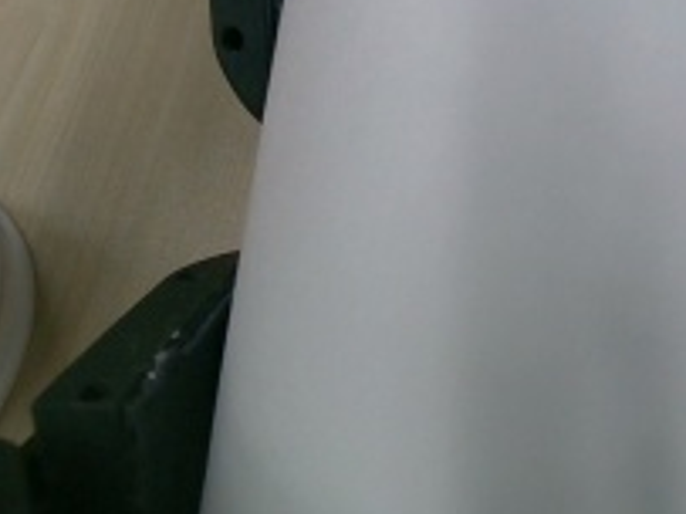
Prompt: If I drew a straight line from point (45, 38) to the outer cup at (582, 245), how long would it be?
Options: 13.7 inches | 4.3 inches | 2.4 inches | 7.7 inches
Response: 7.7 inches

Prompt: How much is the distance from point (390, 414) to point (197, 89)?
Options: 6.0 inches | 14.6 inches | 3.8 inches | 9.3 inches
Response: 6.0 inches

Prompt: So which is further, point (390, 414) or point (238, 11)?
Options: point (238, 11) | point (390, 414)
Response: point (238, 11)

